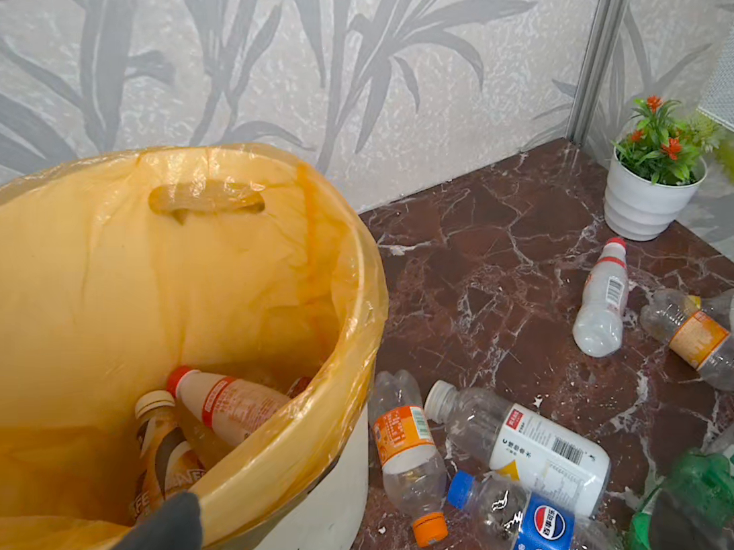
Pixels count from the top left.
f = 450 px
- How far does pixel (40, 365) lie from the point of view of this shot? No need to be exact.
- 15 in
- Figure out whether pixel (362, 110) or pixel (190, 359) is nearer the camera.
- pixel (190, 359)
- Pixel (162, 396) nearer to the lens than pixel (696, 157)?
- yes
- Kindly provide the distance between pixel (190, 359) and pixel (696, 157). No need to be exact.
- 27 in
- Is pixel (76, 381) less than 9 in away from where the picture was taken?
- no
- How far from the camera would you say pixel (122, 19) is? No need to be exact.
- 19 in
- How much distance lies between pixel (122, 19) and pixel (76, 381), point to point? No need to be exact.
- 13 in
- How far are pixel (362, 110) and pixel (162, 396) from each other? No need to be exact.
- 17 in
